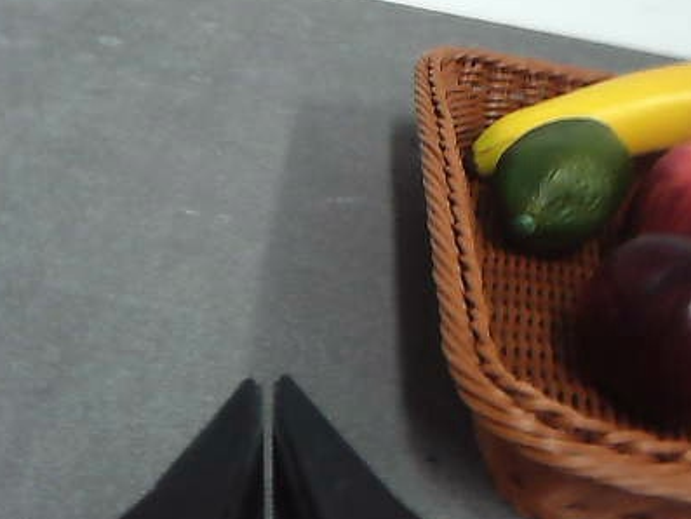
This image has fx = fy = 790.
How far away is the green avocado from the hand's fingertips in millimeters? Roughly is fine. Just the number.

260

